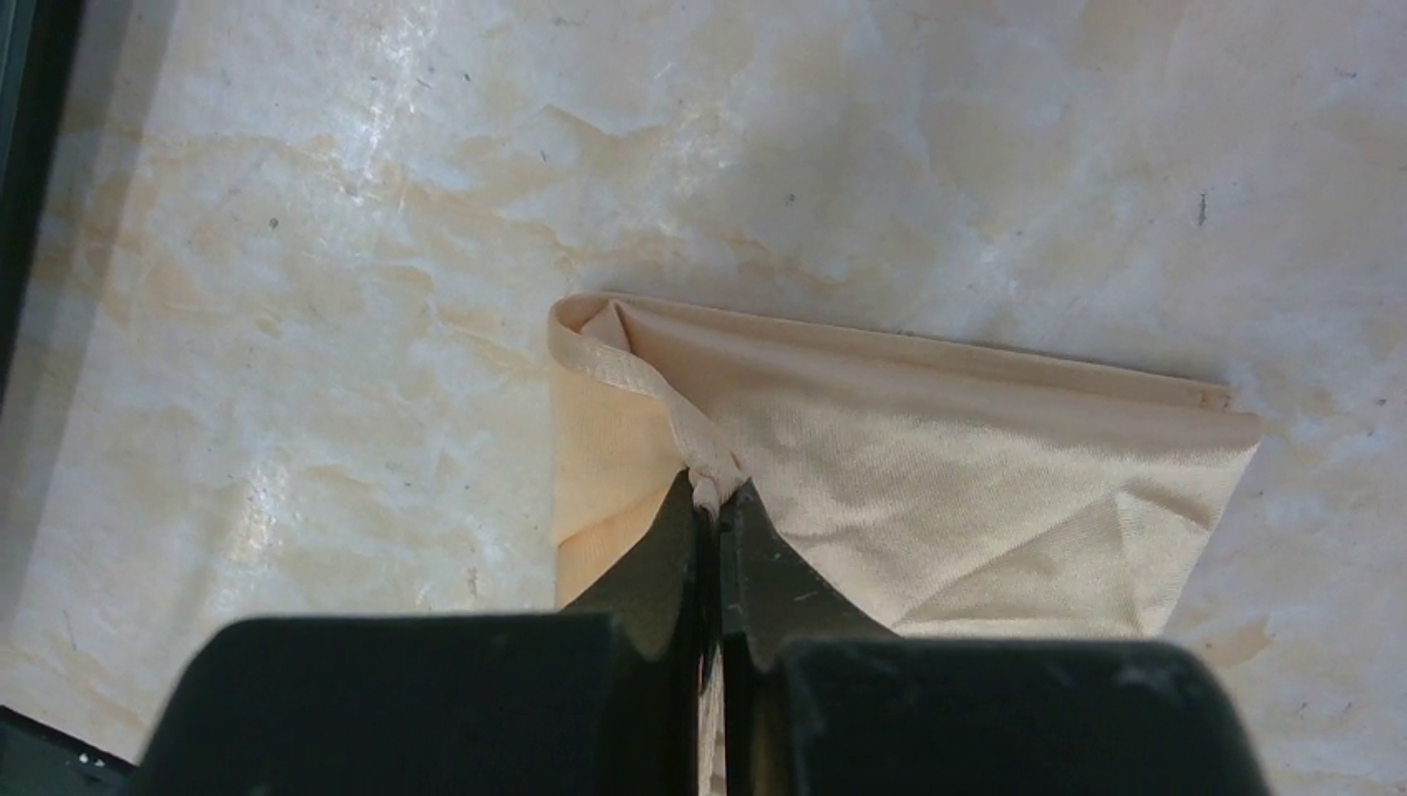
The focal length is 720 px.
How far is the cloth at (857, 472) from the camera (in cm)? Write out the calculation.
Real span ≈ 17.1 cm
Opposite edges: (556, 445), (1223, 506)
Span in pixels = √((1223 − 556)² + (506 − 445)²) = 670 px
Distance from the camera = focal length × real span / span in pixels = 720 × 17.1 / 670 = 18.4 cm
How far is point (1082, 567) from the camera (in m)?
0.19
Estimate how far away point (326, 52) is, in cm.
16.0
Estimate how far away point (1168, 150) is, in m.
0.15
